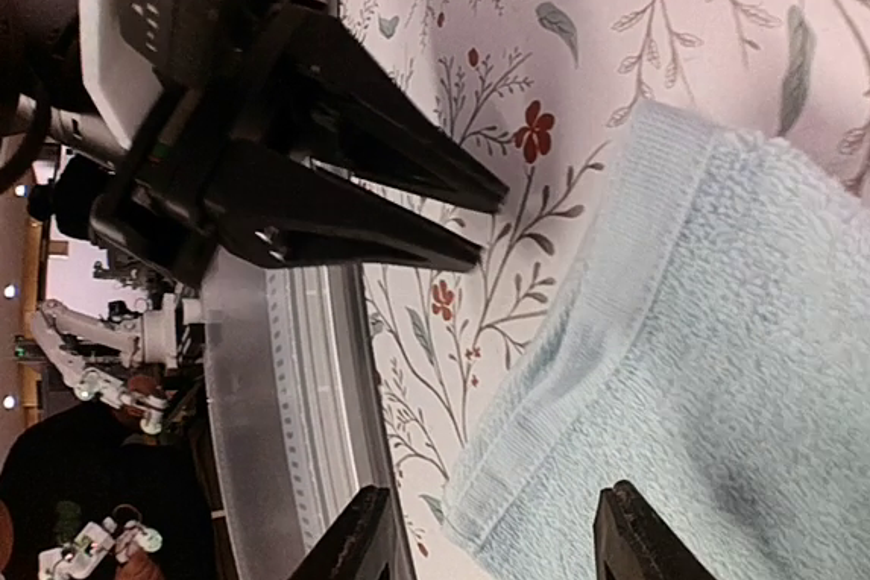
How far off is the towel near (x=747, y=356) from the fingertips in each gripper direction? I need it in mm.
50 right, 27 up, 12 forward
